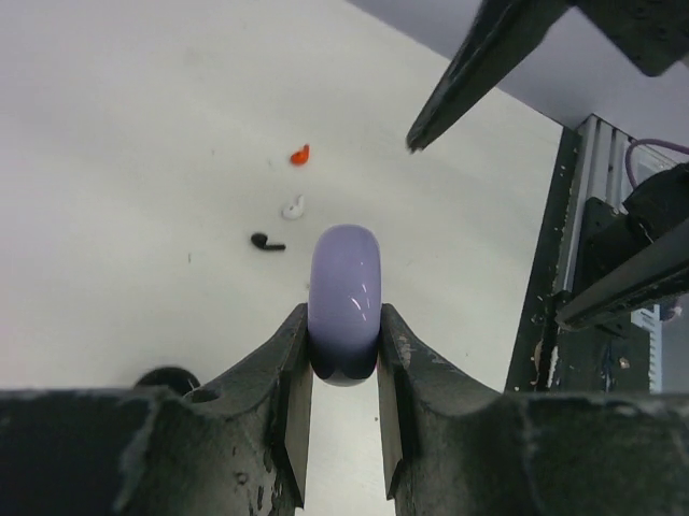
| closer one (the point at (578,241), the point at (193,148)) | the point at (193,148) |
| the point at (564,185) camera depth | 59 cm |
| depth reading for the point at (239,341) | 34 cm |
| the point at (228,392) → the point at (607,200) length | 65 cm |
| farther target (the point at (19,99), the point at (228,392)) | the point at (19,99) |
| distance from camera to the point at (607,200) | 58 cm |
